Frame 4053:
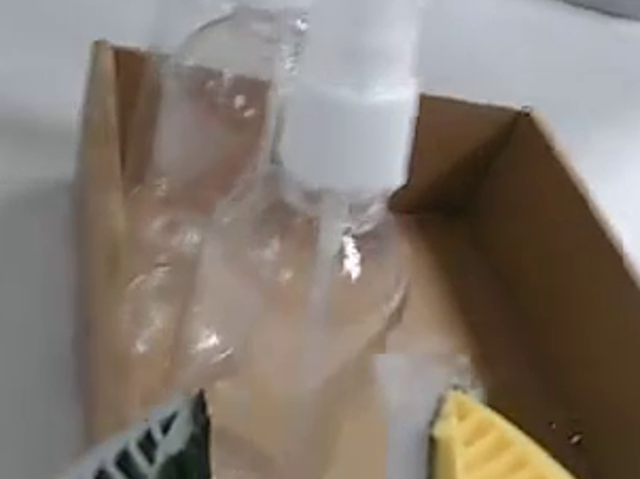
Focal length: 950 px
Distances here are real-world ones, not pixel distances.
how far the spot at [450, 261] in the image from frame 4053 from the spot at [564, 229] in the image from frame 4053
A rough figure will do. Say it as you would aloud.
Five centimetres
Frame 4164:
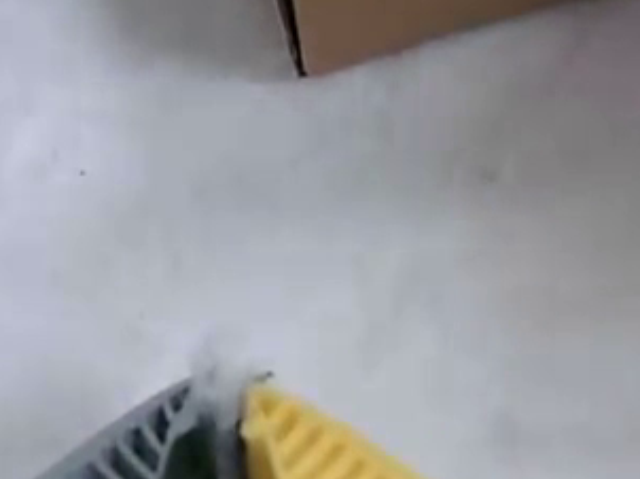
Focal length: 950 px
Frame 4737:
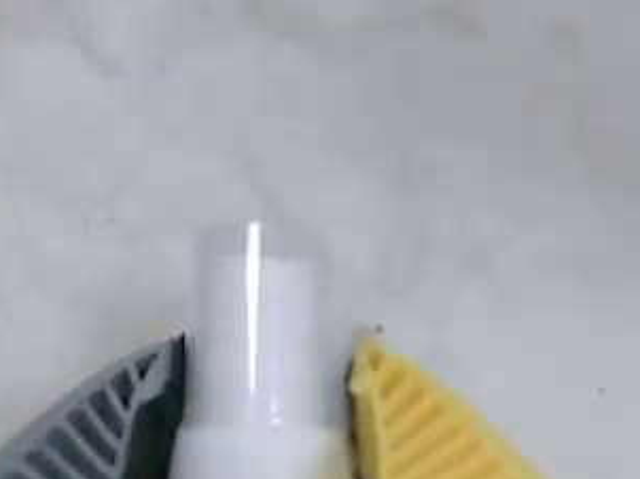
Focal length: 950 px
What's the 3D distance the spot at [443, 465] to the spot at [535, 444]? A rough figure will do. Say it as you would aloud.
Seven centimetres
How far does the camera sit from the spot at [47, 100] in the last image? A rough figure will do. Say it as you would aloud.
Seventeen centimetres
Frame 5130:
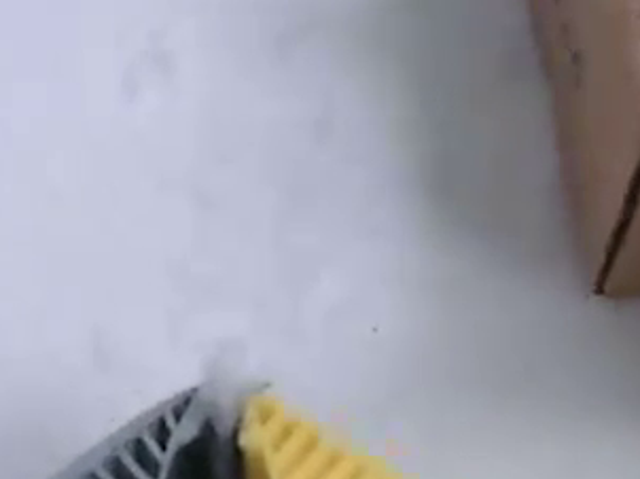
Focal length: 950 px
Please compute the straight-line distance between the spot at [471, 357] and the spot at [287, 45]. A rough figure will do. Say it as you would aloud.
Nine centimetres
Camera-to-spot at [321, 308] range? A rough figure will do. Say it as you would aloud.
Twenty-one centimetres
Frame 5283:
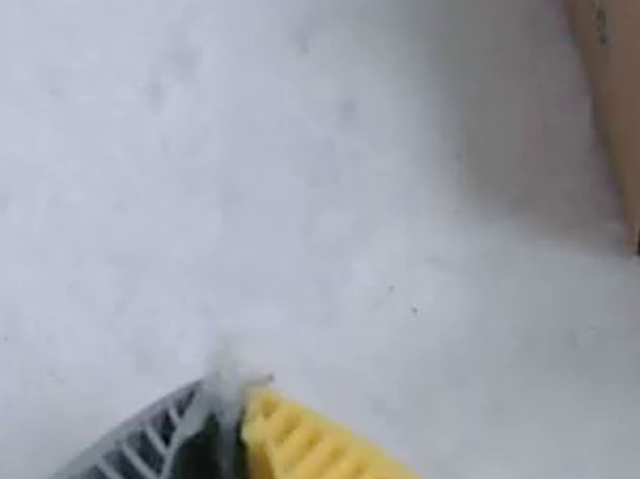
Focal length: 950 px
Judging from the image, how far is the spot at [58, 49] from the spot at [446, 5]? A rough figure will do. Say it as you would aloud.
Ten centimetres
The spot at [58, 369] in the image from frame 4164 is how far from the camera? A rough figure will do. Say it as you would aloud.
Seventeen centimetres
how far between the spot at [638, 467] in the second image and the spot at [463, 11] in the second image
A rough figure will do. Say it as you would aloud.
Nine centimetres
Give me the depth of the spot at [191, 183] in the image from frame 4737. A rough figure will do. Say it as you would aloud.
Seventeen centimetres
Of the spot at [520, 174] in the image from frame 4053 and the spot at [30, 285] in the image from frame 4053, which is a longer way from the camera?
The spot at [520, 174] in the image from frame 4053
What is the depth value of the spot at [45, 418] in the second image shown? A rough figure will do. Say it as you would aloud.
Seventeen centimetres
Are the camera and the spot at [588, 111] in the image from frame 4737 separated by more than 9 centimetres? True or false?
True
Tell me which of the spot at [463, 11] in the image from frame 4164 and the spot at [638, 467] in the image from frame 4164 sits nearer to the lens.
The spot at [638, 467] in the image from frame 4164
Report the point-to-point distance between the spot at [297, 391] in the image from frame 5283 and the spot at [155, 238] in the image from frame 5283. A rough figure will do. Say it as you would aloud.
Five centimetres
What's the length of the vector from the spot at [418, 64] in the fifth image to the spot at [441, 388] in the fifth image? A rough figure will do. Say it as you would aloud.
Eight centimetres
